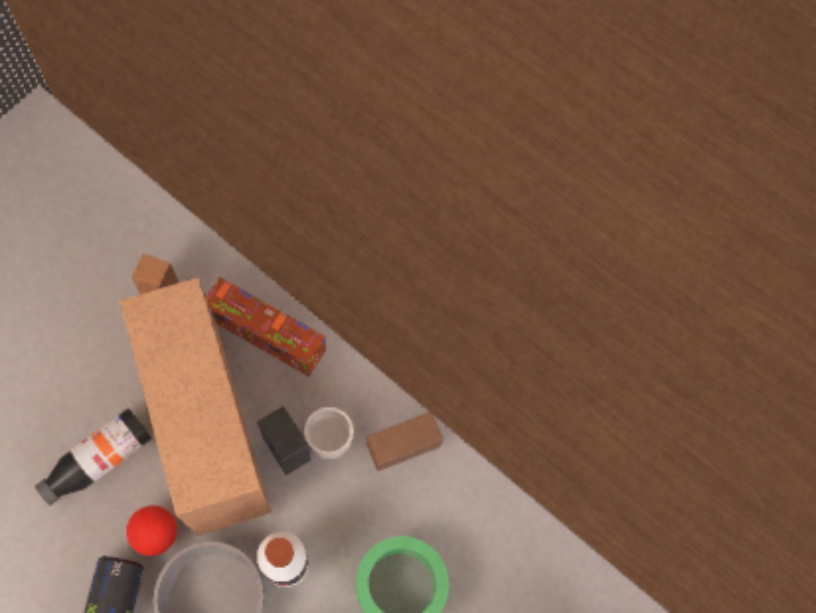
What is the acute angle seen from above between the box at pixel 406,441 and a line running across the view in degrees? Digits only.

23

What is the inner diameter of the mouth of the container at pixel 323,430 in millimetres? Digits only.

51

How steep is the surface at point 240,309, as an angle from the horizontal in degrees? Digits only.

1

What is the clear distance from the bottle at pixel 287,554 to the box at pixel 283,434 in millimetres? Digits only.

78

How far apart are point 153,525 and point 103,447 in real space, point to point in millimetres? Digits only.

113

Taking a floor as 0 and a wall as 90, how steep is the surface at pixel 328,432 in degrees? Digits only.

1

